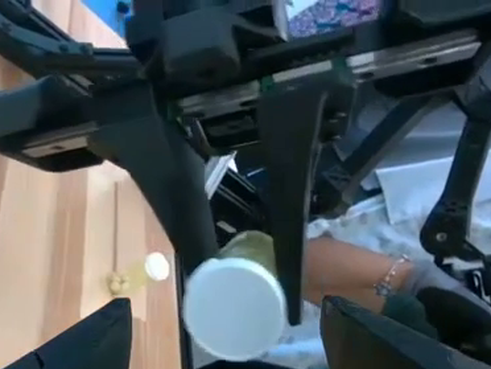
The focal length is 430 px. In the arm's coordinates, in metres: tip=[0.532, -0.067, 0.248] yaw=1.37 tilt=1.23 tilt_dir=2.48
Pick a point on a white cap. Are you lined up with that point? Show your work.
White cap: at (234, 298)
Where the gripper would land if lowered straight down: (227, 317)
Offset right in the picture ≈ 0.000 m
Offset up in the picture ≈ 0.005 m
Picture right, in the arm's axes = (cos(yaw), sin(yaw)) = (cos(1.37), sin(1.37)) = (0.199, 0.980)
Picture up, in the arm's axes = (-sin(yaw), cos(yaw)) = (-0.980, 0.199)
Move = offset right * picture right + offset up * picture up = 0.000 * (0.199, 0.980) + 0.005 * (-0.980, 0.199) = (-0.005, 0.001) m
Target = tip + move = (0.532, -0.067) + (-0.005, 0.001) = (0.527, -0.066) m
Length of the move = sqrt((-0.005)^2 + 0.001^2) = 0.005 m
Lined up (within 0.02 m)? 0.005 < 0.02, so yes
